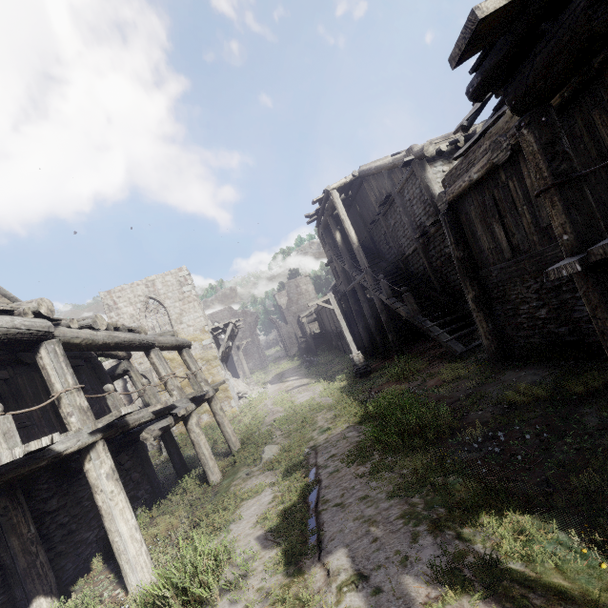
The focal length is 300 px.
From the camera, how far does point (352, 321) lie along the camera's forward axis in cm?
2366

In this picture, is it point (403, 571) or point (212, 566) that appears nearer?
point (403, 571)

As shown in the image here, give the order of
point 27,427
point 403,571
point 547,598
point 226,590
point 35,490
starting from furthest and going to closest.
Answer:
point 27,427 > point 35,490 > point 226,590 > point 403,571 > point 547,598

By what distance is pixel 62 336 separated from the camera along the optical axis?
6274 mm

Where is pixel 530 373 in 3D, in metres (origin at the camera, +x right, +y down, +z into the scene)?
(5.17, 1.58, 6.97)

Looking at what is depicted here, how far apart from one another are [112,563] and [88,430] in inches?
150

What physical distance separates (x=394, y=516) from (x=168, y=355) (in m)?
20.3

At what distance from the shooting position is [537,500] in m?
3.27

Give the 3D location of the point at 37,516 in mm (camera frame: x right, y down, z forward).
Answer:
(-5524, 4419, 6315)

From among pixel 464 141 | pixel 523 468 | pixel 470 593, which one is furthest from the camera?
pixel 464 141

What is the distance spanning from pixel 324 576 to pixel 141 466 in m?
8.58

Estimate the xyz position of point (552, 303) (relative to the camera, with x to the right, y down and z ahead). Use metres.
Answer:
(5.42, -0.01, 6.66)

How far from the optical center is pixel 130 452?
9.56 metres

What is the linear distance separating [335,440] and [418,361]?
648 cm

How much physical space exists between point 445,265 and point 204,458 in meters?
12.1

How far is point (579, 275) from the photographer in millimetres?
3617

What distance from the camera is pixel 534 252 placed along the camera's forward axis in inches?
260

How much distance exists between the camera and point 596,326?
11.9 ft

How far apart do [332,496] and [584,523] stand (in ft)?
10.9

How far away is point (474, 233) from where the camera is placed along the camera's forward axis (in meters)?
8.32

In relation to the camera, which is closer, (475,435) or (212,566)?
(212,566)

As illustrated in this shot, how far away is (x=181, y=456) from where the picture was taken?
12.1 meters
